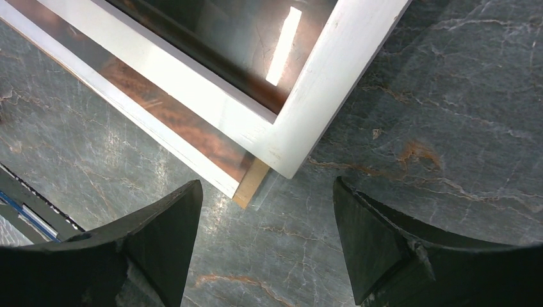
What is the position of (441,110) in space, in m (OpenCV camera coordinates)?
(0.073, -0.019, 0.118)

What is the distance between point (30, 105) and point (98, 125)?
0.324 ft

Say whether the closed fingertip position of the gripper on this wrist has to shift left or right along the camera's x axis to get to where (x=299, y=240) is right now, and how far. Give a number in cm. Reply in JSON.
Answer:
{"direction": "right", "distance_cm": 2.1}

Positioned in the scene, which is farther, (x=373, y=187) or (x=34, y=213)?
(x=34, y=213)

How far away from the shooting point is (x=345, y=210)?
0.412ft

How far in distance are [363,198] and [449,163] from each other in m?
0.047

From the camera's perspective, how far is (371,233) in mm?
94

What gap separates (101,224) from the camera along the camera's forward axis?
0.966 feet

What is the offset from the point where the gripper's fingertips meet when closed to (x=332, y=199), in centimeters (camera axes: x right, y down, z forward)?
(3.7, 0.9, 0.8)

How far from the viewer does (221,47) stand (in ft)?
0.479

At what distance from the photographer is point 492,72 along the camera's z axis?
0.345 ft

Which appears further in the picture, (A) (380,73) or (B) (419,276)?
(A) (380,73)

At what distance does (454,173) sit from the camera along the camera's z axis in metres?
0.124

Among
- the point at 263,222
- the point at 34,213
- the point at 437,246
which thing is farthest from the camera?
the point at 34,213

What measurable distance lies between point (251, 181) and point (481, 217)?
11.9 cm

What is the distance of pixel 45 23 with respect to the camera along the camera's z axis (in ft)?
0.648

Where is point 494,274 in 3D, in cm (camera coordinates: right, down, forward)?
(3.9, 2.1, 4.8)

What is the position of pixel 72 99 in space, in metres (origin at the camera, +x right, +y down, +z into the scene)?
(-0.167, -0.046, 0.232)

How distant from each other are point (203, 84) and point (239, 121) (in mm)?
25

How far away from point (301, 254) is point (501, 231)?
0.354 ft

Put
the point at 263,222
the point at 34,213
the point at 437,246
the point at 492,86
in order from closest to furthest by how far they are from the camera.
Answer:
the point at 437,246, the point at 492,86, the point at 263,222, the point at 34,213

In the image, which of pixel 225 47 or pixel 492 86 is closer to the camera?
pixel 492 86

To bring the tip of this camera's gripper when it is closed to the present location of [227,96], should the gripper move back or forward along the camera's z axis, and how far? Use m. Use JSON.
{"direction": "back", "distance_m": 0.019}

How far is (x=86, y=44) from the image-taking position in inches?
7.40

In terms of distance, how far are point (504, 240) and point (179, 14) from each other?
197 mm

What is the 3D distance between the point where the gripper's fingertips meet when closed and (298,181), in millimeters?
23

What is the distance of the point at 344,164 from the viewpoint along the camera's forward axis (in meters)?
0.146
